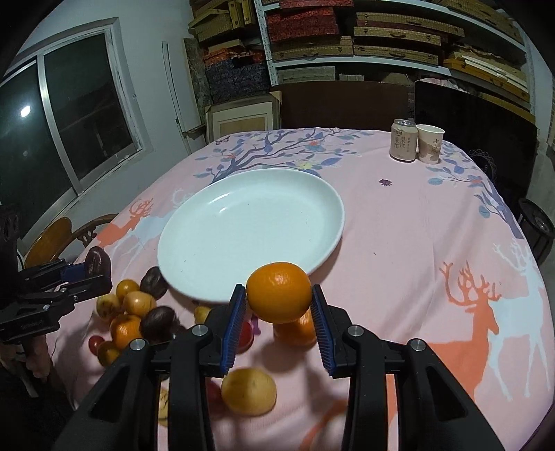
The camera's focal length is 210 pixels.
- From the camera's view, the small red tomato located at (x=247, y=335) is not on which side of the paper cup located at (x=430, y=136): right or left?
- Right.
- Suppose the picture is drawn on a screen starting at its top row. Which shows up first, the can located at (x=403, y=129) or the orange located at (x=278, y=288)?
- The can.
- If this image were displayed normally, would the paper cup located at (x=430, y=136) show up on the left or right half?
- Right.
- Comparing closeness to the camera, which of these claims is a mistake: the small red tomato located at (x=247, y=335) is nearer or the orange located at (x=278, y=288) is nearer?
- The small red tomato is nearer.
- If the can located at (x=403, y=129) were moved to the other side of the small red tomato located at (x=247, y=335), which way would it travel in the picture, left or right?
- Left.
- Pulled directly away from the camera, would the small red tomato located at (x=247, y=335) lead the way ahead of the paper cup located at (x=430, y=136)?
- No.
